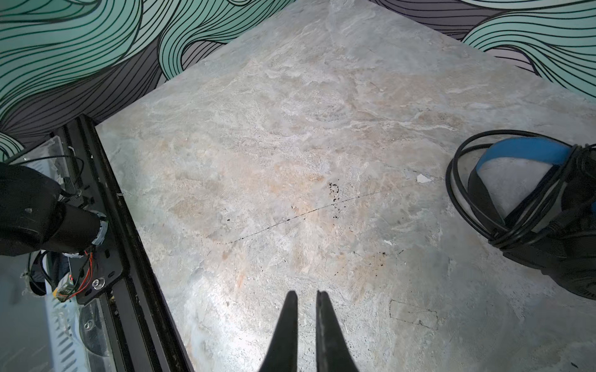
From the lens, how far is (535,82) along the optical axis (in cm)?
38.2

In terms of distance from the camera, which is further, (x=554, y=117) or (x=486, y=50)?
(x=486, y=50)

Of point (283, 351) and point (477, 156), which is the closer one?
point (283, 351)

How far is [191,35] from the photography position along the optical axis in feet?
1.752

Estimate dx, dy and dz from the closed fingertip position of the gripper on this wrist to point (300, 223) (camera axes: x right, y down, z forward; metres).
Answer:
(-0.009, 0.007, 0.228)

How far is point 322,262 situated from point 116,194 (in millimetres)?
400

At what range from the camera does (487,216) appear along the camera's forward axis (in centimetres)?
25.0

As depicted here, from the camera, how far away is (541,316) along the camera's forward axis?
24.2 cm

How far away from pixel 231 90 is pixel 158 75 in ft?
0.788

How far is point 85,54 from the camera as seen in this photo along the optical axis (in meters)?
0.440

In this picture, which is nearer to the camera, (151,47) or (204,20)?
(151,47)

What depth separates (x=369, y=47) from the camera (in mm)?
476

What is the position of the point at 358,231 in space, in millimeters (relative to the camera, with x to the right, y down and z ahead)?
(76, 67, 307)

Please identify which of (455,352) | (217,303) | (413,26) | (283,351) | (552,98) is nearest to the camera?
(283,351)

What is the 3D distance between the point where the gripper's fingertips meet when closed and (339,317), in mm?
207

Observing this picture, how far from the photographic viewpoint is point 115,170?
0.410 m

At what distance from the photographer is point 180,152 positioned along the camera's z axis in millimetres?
411

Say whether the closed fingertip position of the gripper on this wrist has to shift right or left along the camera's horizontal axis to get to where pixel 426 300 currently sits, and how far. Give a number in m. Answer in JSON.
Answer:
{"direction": "right", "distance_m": 0.150}

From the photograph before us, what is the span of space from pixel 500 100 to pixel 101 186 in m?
0.746

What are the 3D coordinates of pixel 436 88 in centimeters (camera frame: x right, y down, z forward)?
(24.9, -17.0, 40.3)

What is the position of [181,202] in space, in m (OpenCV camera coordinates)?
(-0.217, 0.032, 0.363)

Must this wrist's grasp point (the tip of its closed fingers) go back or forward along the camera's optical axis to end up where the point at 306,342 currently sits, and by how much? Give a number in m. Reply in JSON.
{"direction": "forward", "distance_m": 0.164}

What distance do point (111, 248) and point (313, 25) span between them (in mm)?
610

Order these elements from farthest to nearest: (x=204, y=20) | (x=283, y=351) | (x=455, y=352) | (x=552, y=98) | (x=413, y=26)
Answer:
(x=204, y=20) > (x=413, y=26) > (x=552, y=98) > (x=455, y=352) > (x=283, y=351)

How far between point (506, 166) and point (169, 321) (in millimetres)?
544

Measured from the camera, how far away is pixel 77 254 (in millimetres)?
323

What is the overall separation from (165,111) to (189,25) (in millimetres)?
224
